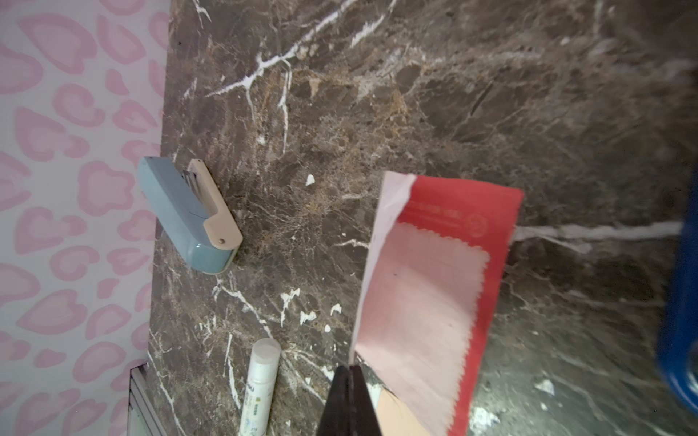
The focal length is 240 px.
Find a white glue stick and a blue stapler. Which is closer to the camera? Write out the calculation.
White glue stick: pixel (265, 356), depth: about 21.4 cm
Blue stapler: pixel (185, 198), depth: about 26.0 cm
Comparison: 21.4 < 26.0
Closer: white glue stick
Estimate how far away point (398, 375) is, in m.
0.156
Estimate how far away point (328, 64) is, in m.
0.198
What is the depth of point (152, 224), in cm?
49.9
